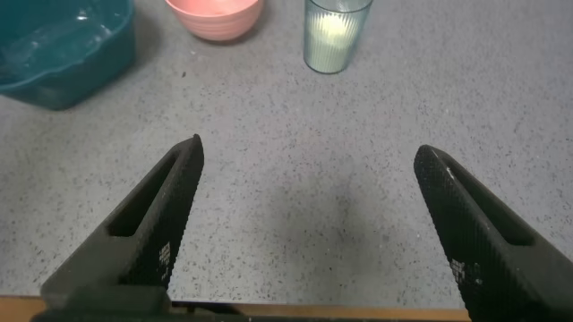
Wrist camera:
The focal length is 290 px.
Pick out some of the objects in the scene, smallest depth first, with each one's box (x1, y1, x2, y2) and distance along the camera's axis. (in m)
- ribbed glass cup: [304, 0, 372, 73]; 0.353 m
- teal plastic basin: [0, 0, 135, 110]; 0.426 m

